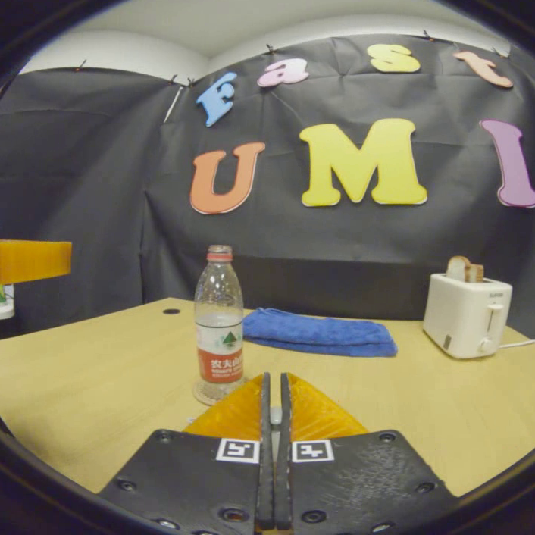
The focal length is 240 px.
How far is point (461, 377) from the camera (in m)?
0.281
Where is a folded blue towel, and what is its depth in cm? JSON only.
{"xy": [319, 333], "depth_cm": 50.2}
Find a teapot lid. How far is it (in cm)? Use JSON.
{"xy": [275, 416], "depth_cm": 9.2}
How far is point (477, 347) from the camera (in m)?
0.311
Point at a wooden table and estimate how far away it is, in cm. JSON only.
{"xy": [95, 383], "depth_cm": 26.5}
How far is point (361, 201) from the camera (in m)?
0.609
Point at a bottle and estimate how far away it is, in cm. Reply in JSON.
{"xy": [219, 323], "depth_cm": 27.0}
